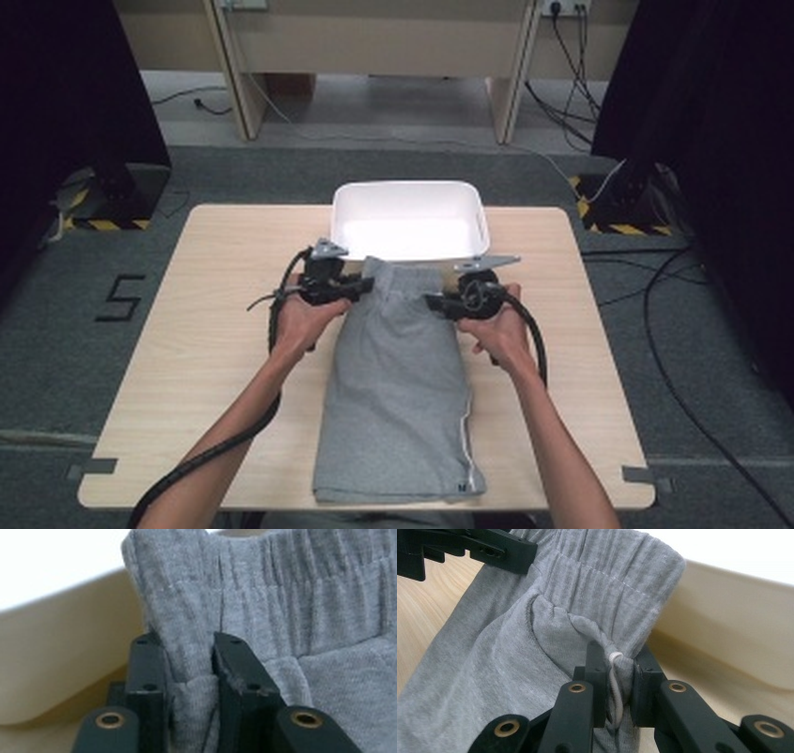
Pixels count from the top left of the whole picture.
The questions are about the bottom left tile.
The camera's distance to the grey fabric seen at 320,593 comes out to 0.14 metres.
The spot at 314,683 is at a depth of 0.14 metres.
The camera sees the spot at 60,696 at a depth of 0.18 metres.
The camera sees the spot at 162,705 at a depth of 0.08 metres.
